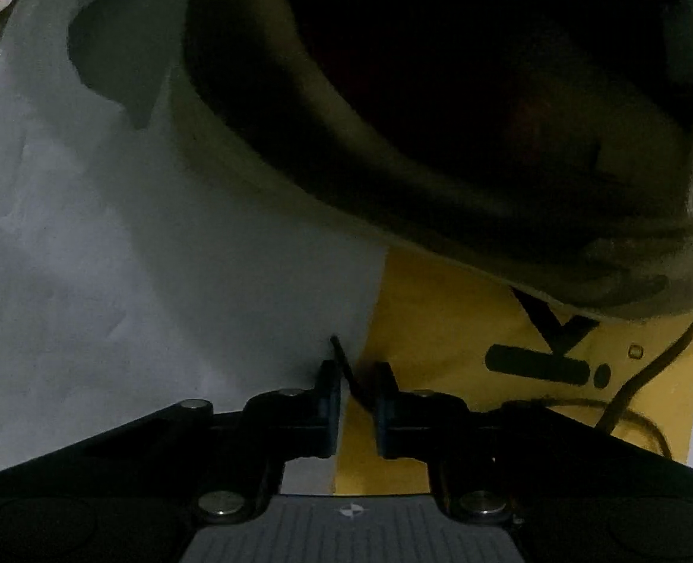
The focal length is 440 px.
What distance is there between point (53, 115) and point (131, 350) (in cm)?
9.1

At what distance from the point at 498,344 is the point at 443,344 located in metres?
0.024

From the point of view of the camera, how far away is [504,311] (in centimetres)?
16.4

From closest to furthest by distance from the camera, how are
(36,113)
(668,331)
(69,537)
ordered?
(69,537), (36,113), (668,331)

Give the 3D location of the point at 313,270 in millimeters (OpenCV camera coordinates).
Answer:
(-11, -4, 149)

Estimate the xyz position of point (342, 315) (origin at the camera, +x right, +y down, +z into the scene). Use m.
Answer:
(-0.001, 0.012, 0.151)

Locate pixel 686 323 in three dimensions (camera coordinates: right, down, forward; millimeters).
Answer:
(184, 24, 189)

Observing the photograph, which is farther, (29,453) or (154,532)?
(29,453)

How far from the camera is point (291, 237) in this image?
14.8 cm

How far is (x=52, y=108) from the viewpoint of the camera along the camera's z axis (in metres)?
0.129

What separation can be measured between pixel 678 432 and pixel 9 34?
1.232 ft

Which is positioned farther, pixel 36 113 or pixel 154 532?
pixel 36 113

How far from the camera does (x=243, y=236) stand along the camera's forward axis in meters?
0.145

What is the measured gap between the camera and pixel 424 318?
0.157 metres

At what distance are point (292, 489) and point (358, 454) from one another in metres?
0.027

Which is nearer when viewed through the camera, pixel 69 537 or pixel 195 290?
pixel 69 537

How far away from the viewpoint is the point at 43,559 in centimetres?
3.8

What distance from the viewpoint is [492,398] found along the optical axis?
0.163 meters

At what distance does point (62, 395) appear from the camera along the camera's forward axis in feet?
0.428

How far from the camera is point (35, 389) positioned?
128 millimetres

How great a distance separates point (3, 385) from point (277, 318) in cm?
10.9

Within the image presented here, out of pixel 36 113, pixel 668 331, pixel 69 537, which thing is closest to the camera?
pixel 69 537

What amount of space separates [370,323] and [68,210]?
11.4 cm
